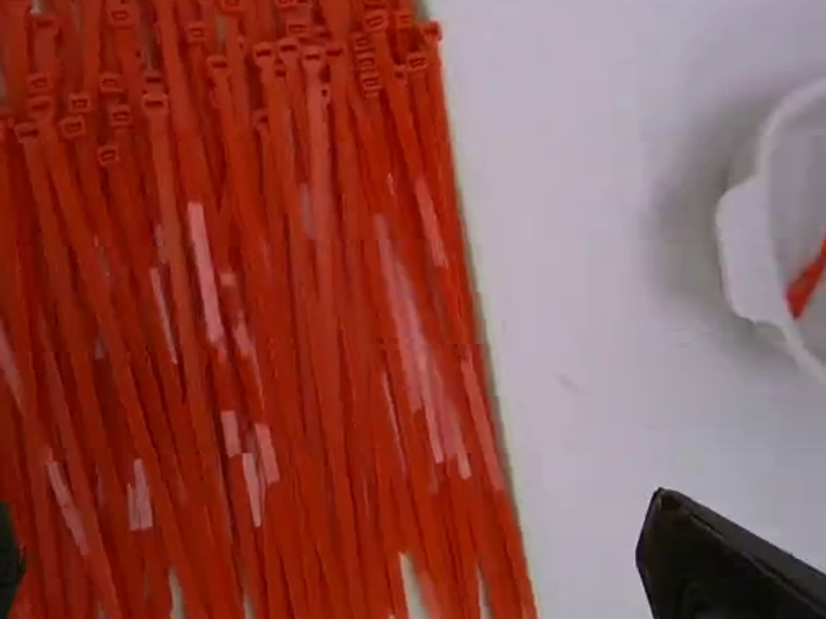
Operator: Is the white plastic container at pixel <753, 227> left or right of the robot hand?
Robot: right
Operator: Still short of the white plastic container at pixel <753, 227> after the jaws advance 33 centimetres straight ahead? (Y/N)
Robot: N
